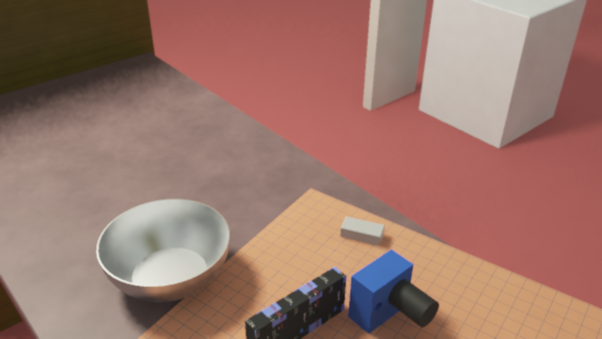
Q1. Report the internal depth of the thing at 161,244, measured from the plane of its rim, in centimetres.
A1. 6 cm

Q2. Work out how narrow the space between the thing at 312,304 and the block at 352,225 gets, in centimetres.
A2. 12 cm

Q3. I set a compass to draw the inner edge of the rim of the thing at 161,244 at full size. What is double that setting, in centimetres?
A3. 16 cm

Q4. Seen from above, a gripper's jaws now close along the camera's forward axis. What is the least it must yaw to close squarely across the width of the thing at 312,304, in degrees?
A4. 40°

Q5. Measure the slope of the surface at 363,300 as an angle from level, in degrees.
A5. 90°

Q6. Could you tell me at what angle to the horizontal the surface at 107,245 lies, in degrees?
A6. 74°

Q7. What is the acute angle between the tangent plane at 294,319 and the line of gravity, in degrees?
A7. 0°

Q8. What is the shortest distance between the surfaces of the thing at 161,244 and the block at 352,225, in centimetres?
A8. 17 cm

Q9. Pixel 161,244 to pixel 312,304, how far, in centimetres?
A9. 26 cm

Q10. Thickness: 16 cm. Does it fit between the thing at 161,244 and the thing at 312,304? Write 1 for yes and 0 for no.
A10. 0

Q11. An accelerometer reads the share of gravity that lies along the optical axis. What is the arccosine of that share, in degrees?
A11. 55°

